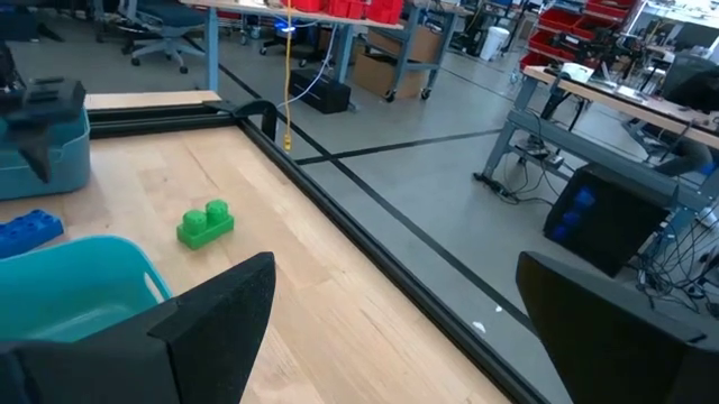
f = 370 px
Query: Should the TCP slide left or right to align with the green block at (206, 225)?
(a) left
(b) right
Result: (a) left
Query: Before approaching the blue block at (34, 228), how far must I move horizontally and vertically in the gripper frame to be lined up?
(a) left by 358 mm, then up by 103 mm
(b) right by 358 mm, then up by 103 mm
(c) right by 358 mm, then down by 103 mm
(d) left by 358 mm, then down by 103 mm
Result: (d) left by 358 mm, then down by 103 mm
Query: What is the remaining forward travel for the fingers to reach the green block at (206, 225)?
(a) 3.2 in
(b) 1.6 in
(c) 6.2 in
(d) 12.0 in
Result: (d) 12.0 in
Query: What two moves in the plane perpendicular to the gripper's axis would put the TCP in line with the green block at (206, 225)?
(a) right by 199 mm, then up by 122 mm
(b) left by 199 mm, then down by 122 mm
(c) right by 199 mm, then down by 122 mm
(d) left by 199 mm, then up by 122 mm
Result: (b) left by 199 mm, then down by 122 mm
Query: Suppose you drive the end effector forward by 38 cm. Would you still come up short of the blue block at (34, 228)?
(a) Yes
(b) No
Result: (b) No
